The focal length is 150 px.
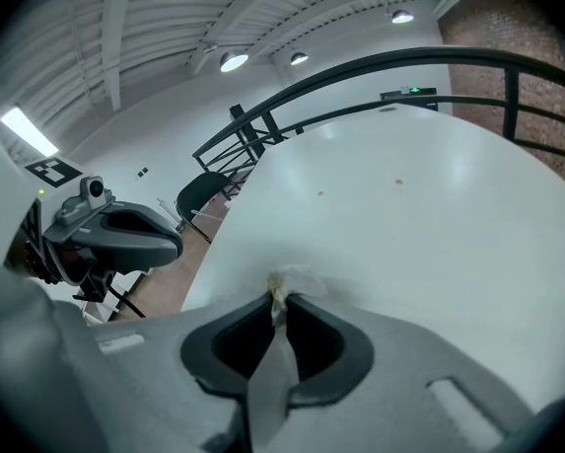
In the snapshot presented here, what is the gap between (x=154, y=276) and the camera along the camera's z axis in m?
2.197

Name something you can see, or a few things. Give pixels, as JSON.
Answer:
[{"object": "dark railing", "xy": [380, 69]}, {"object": "tissue", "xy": [299, 281]}]

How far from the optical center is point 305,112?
13.276 ft

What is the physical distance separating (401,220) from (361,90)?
18.390 ft

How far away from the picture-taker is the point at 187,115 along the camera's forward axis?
2.515m

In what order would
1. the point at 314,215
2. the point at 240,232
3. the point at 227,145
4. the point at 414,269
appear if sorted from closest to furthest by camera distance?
the point at 414,269
the point at 314,215
the point at 240,232
the point at 227,145

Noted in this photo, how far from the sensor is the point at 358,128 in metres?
0.341

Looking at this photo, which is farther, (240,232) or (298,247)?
(240,232)

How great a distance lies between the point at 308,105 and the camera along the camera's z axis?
3863 mm

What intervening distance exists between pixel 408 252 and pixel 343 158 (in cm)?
21.9

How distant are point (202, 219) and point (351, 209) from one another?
3063 mm

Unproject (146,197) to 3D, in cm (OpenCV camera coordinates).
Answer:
(-269.9, -54.2, 231.9)

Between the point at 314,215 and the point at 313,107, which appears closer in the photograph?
the point at 314,215

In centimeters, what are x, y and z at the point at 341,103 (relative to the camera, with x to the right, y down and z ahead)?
(183.9, -379.0, 360.6)

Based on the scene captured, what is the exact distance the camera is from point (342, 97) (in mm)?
3472

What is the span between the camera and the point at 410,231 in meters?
0.113

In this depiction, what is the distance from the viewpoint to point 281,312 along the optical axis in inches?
3.78

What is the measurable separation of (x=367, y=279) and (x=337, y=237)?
0.175 ft
